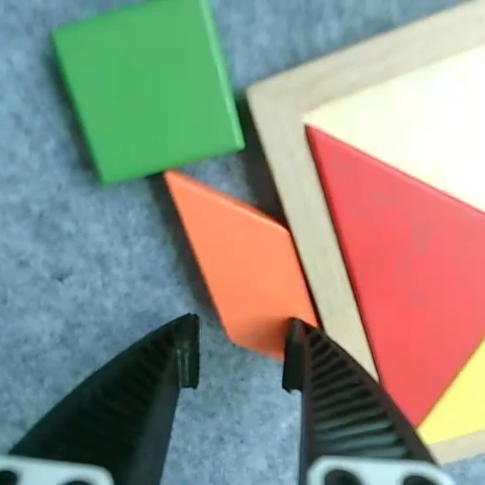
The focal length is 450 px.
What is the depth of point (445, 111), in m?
0.102
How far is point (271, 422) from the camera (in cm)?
13.7
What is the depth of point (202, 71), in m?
0.093
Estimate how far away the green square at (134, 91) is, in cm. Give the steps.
Physical size ≈ 3.2 cm
Edge pixels: (76, 108), (224, 66)
Size in pixels = √((224 - 76)² + (108 - 66)²) = 154 px
Depth = focal length × physical size / size in pixels = 450 × 3.2 / 154 = 9.4 cm
